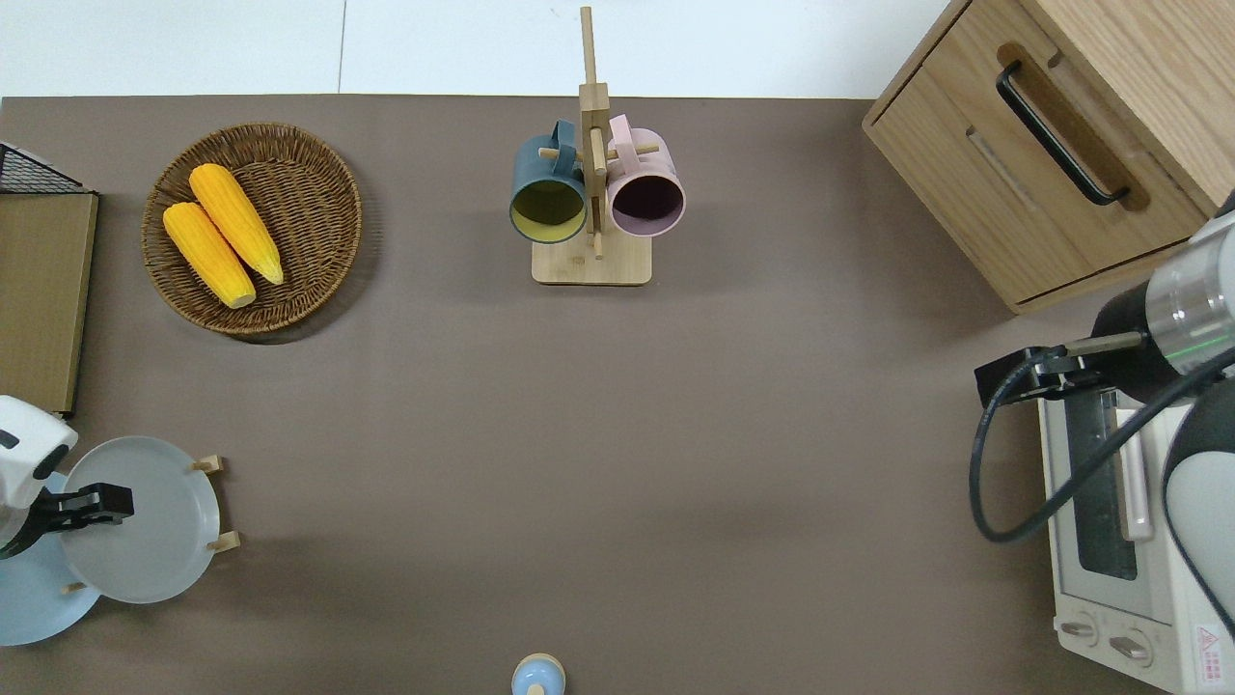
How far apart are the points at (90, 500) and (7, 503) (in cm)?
10.8
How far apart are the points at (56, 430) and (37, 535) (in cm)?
10.5
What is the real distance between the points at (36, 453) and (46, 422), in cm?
2.7
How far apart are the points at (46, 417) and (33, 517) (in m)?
0.09
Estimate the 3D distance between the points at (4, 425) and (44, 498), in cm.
8.2
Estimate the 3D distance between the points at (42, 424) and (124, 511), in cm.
14.4
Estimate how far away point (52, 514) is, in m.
0.58
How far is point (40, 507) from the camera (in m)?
0.56
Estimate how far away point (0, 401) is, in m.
0.54
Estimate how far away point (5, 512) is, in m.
0.50
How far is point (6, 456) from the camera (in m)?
0.52
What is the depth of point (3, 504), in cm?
50.1
